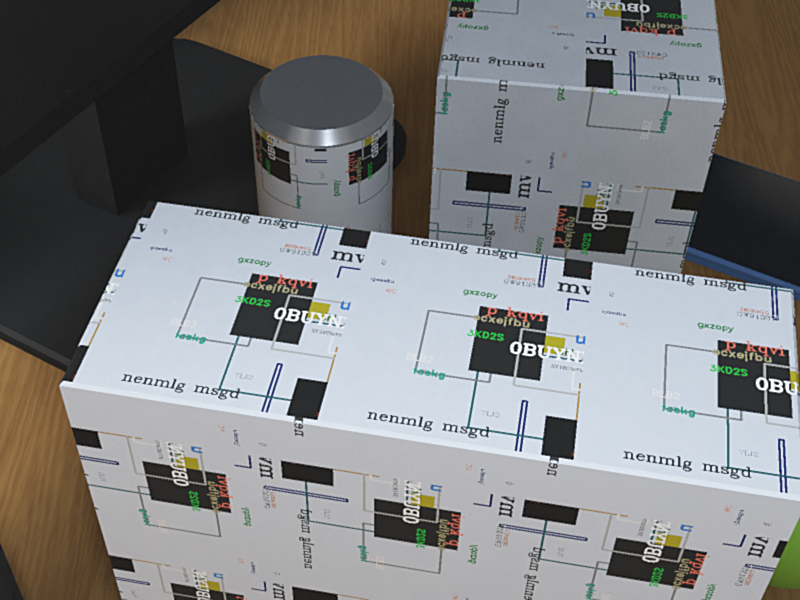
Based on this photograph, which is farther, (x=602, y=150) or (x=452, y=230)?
(x=452, y=230)

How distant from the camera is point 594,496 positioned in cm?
24.9

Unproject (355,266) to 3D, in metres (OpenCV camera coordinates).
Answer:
(-0.010, -0.008, 0.280)

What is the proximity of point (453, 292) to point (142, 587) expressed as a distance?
0.12 meters

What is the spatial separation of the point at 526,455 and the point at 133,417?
8.4 cm

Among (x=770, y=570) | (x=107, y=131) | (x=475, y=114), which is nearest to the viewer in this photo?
(x=770, y=570)

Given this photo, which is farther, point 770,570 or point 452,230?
point 452,230

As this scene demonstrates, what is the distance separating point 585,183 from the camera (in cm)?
40.4

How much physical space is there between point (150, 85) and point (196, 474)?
326 millimetres

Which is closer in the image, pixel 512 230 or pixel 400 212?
pixel 512 230

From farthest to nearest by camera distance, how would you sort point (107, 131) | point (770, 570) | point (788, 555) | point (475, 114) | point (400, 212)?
1. point (400, 212)
2. point (107, 131)
3. point (788, 555)
4. point (475, 114)
5. point (770, 570)

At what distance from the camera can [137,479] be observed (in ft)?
0.91

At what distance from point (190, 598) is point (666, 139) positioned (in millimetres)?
204

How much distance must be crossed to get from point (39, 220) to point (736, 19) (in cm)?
41.9

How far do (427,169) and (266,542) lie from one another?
14.08 inches

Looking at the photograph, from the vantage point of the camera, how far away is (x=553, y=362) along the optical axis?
0.855 feet

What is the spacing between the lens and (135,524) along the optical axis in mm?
290

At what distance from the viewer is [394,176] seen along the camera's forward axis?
2.013 feet

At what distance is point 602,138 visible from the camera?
0.39 meters

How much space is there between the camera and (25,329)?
0.52 m

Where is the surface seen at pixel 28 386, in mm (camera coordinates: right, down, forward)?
(-159, 37, 515)

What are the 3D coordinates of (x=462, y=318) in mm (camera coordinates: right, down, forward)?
(14, 4, 269)

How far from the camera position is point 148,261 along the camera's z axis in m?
0.28
